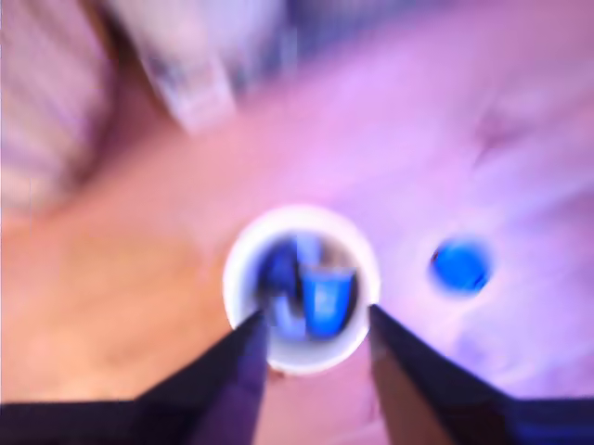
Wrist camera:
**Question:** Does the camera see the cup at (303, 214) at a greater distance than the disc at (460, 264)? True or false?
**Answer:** false

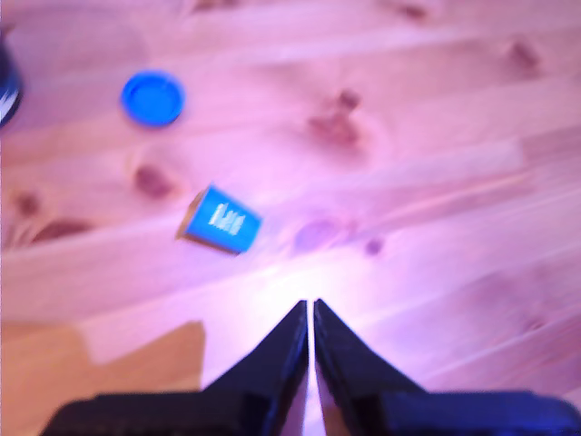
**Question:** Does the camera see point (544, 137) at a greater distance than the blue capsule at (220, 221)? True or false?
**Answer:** true

